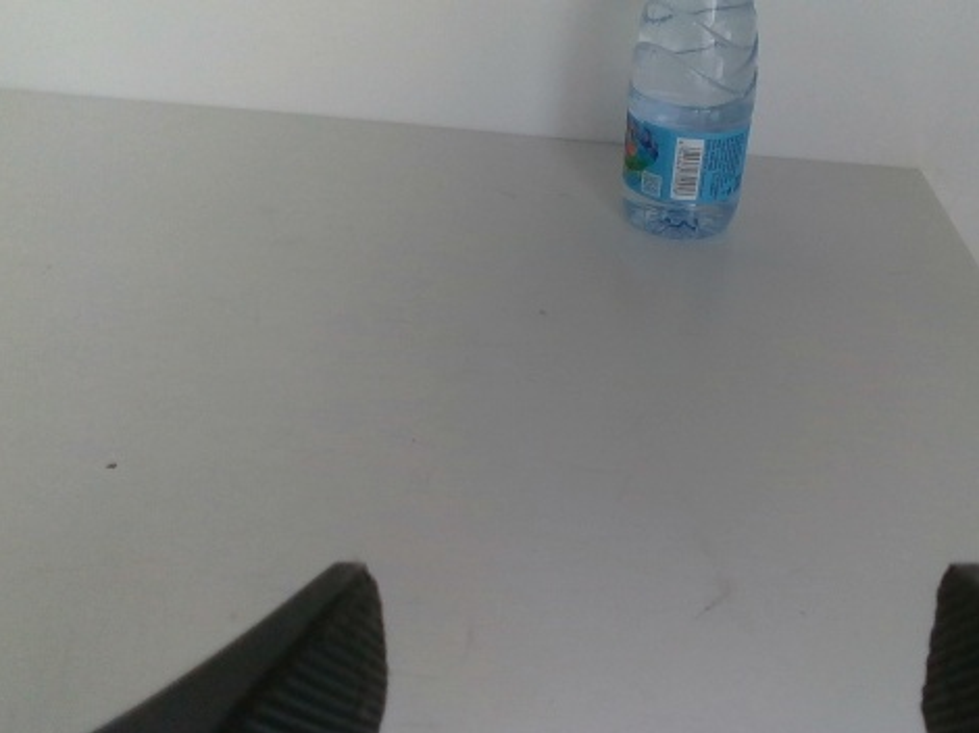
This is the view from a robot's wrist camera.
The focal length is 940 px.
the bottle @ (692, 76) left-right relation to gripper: right
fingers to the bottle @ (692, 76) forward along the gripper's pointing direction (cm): 39.5
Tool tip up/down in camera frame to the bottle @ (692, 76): up
